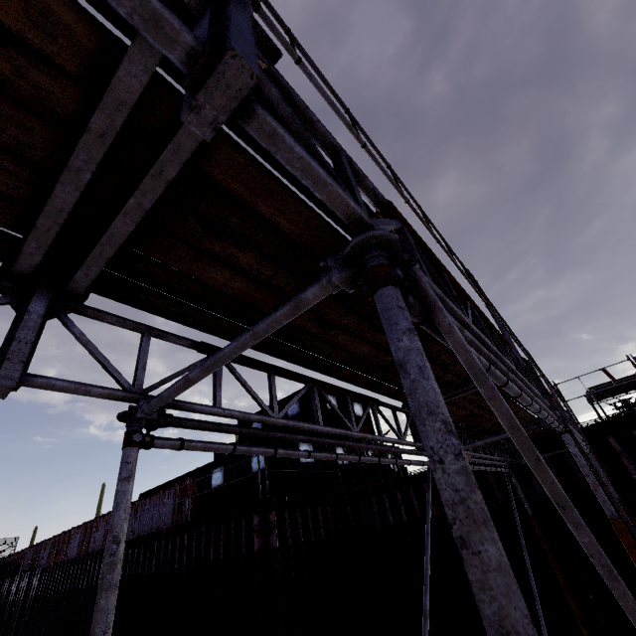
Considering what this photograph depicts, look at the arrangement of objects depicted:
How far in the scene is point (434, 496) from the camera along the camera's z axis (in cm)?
988

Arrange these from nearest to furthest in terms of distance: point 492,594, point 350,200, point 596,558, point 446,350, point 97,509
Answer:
1. point 492,594
2. point 350,200
3. point 596,558
4. point 446,350
5. point 97,509

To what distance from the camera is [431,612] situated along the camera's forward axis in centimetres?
884

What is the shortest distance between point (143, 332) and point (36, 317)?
1.66 feet

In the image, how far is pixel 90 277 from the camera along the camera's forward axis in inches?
59.8

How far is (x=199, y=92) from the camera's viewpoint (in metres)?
0.57

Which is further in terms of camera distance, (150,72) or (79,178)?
(79,178)

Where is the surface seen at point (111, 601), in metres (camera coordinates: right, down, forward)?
(-0.80, 1.11, 1.24)

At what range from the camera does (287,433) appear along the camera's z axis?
2.40 meters

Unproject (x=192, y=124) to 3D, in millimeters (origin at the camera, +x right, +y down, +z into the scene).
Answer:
(-241, -371, 610)

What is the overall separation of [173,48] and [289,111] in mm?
406

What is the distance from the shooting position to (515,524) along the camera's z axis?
837cm

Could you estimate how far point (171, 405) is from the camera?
5.75ft

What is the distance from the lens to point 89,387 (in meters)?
1.49

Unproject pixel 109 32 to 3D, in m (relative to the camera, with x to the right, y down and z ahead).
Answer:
(-0.59, -0.81, 0.90)

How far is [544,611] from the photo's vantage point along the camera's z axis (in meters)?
7.50

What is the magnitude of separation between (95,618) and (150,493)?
20.5 meters

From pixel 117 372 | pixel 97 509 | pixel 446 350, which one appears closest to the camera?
pixel 117 372

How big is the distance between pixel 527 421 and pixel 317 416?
5.92 meters

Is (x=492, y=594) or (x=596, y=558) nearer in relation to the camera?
(x=492, y=594)

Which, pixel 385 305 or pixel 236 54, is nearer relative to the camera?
pixel 236 54

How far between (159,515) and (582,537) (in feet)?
66.2

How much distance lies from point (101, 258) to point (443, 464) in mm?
1575
